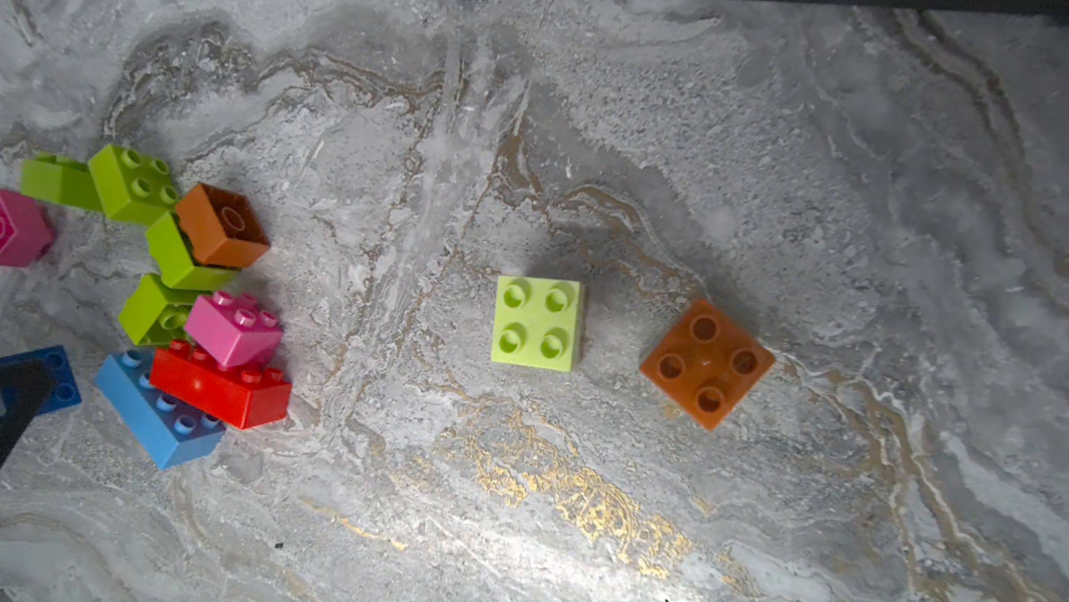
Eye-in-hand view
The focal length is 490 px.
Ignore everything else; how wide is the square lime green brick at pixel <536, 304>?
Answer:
Around 3.3 centimeters across.
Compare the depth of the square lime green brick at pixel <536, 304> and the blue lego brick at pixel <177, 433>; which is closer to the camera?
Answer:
The square lime green brick, by the look of it.
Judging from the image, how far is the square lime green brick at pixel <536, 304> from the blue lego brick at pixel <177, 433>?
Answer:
Estimated: 19.9 centimeters.
